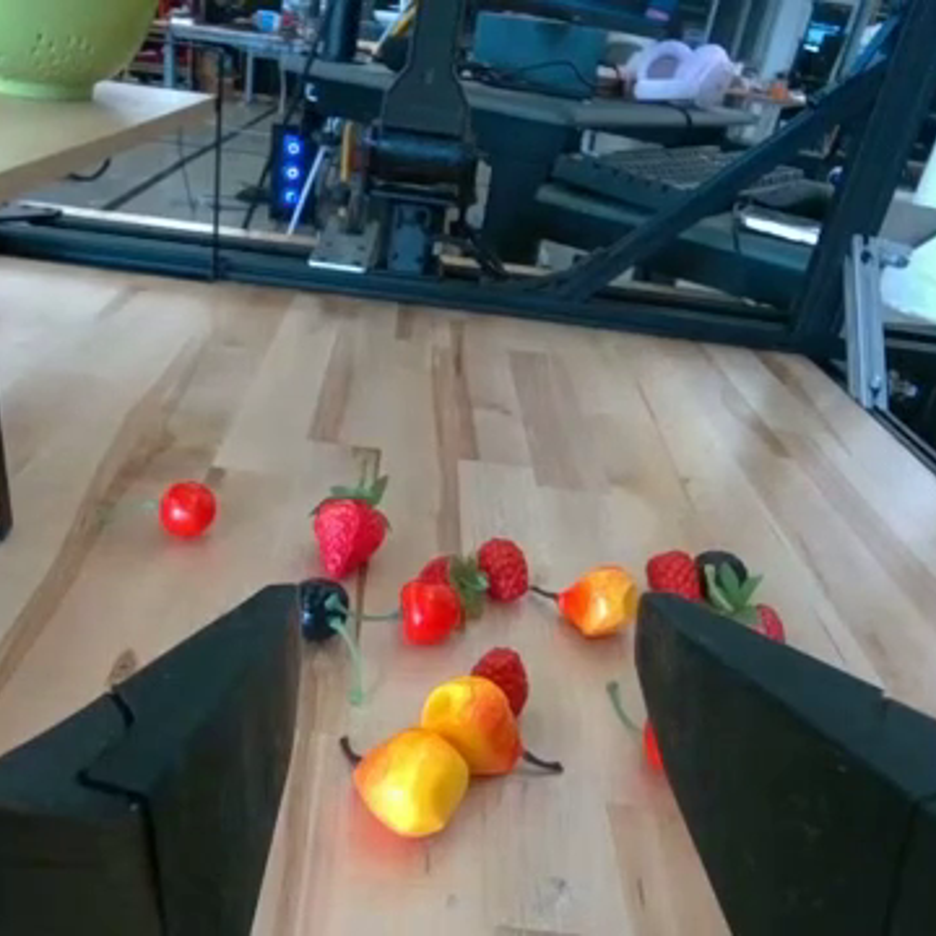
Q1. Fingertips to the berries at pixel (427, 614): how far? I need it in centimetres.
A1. 23.5

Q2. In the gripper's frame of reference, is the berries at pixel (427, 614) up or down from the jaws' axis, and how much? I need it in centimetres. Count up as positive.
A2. -11.4

